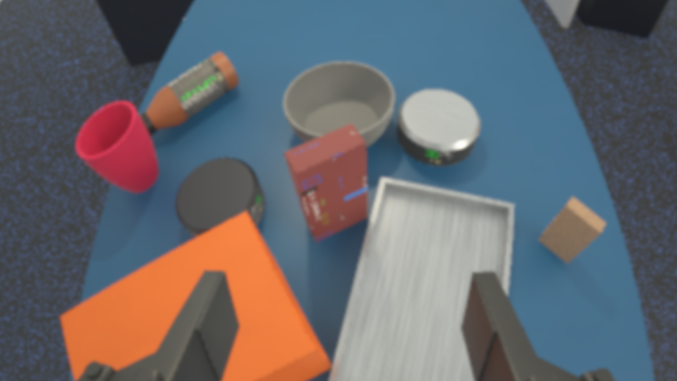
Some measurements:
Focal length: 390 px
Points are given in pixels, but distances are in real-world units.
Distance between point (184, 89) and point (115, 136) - 9.5cm
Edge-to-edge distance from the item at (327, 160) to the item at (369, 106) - 4.0cm
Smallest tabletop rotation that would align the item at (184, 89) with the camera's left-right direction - 41 degrees
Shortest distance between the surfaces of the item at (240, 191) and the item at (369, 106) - 5.5cm
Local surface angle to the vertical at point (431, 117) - 90 degrees
